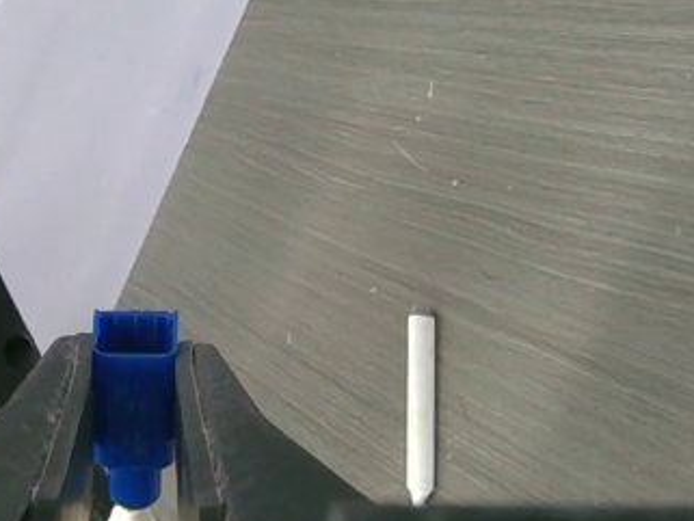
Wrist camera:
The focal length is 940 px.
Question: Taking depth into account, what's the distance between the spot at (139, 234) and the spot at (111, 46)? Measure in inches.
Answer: approximately 6.4 in

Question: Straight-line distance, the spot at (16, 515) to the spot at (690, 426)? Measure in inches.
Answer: approximately 13.8 in

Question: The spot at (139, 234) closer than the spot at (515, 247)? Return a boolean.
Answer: false

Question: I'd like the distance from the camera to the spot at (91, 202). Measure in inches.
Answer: approximately 29.9 in

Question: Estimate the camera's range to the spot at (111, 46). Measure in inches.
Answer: approximately 28.9 in

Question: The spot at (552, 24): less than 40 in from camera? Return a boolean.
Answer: true

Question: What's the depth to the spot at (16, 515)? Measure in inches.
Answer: approximately 3.0 in

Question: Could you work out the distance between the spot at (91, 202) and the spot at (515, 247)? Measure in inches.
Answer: approximately 16.2 in

